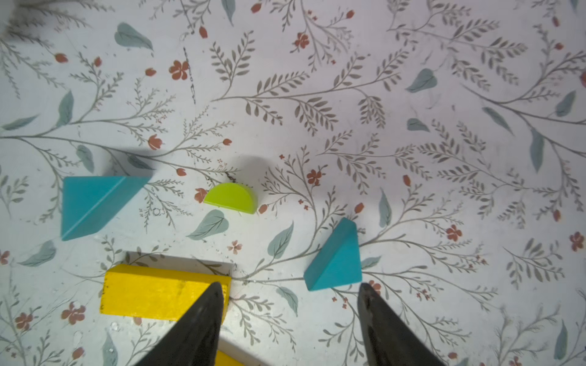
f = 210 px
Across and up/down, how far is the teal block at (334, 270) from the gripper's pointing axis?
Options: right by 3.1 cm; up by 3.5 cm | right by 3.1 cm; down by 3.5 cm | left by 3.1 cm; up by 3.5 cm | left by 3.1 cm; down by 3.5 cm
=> right by 3.1 cm; down by 3.5 cm
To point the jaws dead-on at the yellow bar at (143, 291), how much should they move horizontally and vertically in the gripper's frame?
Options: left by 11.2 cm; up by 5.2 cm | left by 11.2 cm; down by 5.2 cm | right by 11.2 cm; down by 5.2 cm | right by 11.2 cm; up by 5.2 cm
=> left by 11.2 cm; down by 5.2 cm
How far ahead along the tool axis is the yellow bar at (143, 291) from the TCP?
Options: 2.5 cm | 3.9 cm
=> 3.9 cm
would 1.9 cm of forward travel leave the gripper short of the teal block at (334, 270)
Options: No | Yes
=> Yes
